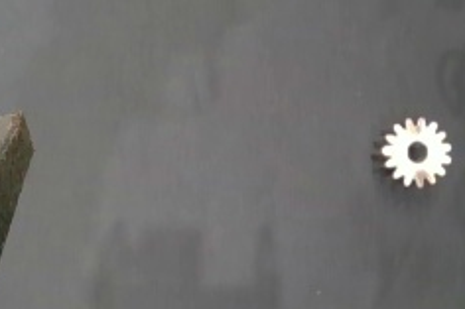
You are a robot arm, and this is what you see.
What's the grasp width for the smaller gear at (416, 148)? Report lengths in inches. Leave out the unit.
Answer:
2.0
